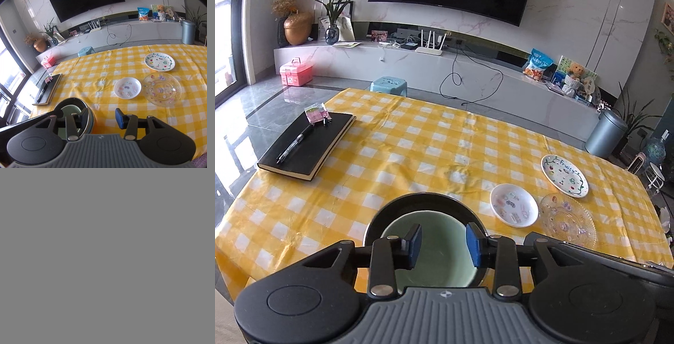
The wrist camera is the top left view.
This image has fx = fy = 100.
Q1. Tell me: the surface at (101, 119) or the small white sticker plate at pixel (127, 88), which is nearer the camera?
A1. The surface at (101, 119)

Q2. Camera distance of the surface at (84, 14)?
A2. About 131.1 cm

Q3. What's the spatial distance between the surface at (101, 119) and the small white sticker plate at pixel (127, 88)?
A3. About 13.8 cm

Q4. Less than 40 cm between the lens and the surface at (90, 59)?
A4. No

